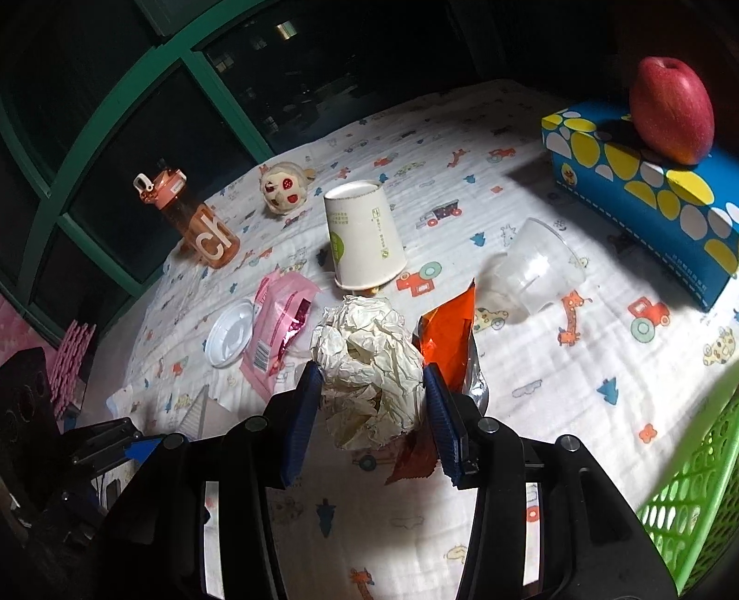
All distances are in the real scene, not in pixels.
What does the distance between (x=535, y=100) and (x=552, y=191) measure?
338 mm

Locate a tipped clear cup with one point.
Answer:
[531, 272]

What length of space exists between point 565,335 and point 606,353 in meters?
0.036

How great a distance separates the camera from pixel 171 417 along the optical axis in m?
0.311

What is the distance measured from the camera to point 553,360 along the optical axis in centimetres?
16.5

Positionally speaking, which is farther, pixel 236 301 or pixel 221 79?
pixel 221 79

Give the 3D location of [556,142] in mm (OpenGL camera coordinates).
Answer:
(178, 150, -199)

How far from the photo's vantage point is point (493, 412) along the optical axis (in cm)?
16.6

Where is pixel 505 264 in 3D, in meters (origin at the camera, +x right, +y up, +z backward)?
(0.098, 0.026, -0.190)

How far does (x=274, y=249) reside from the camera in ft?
1.333

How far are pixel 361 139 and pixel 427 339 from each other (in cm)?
56.0

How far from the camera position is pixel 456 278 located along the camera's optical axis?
0.810 feet

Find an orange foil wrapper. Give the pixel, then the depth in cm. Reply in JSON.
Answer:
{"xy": [450, 341], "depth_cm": 14.1}

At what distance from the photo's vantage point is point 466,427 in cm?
7.8

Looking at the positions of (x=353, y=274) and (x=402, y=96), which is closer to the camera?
(x=353, y=274)

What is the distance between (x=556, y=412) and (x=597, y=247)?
0.500ft

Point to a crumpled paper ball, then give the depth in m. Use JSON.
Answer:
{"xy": [369, 364], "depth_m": 0.117}

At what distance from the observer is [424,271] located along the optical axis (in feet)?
0.882

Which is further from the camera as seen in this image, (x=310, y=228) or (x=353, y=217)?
(x=310, y=228)

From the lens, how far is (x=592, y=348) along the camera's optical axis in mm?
152
